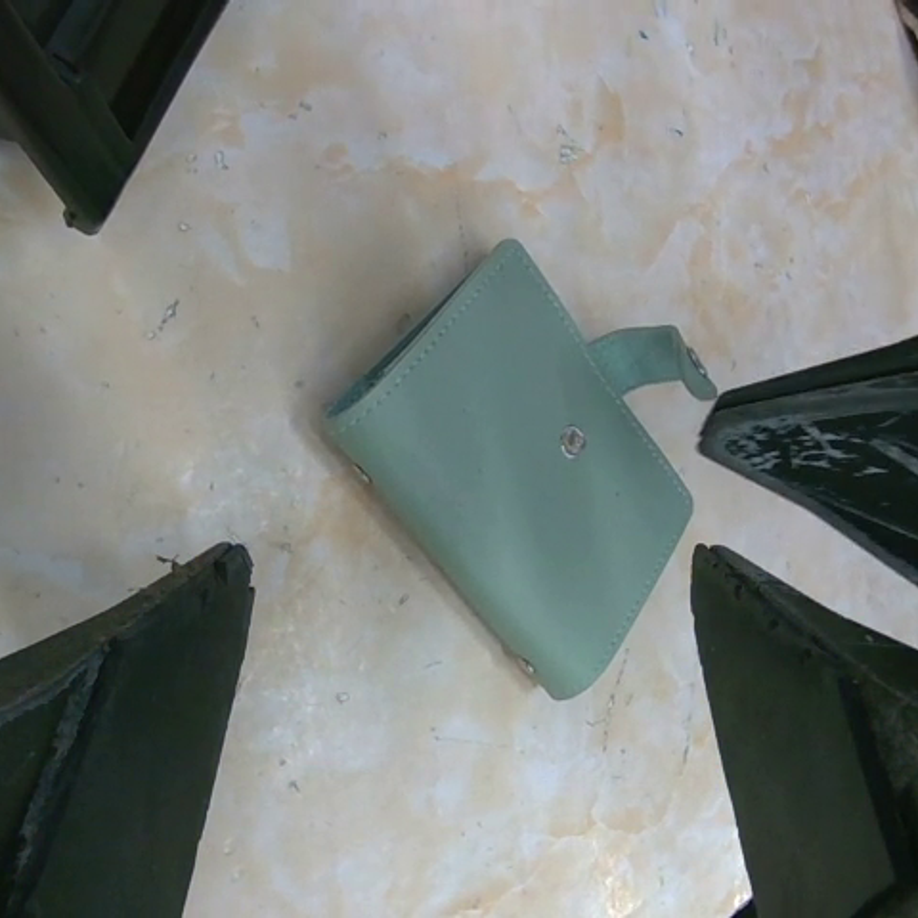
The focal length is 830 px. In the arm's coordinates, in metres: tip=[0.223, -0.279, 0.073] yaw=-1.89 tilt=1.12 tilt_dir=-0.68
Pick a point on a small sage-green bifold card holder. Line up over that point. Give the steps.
Small sage-green bifold card holder: pixel (486, 429)
Spot straight below the gripper: (319, 567)
Offset right in the image ≈ 0.036 m
Offset up in the image ≈ 0.034 m
Image right, in the arm's axes = (cos(yaw), sin(yaw)) = (cos(-1.89), sin(-1.89)) = (-0.314, -0.949)
Image up, in the arm's axes = (-sin(yaw), cos(yaw)) = (0.949, -0.314)
Move = offset right × image right + offset up × image up = 0.036 × (-0.314, -0.949) + 0.034 × (0.949, -0.314) = (0.021, -0.045) m
New position = tip + move = (0.223, -0.279) + (0.021, -0.045) = (0.244, -0.324) m
Length of the move = √(0.021² + (-0.045)²) = 0.050 m
Already lined up (within 0.02 m)? 0.050 ≥ 0.02, so no
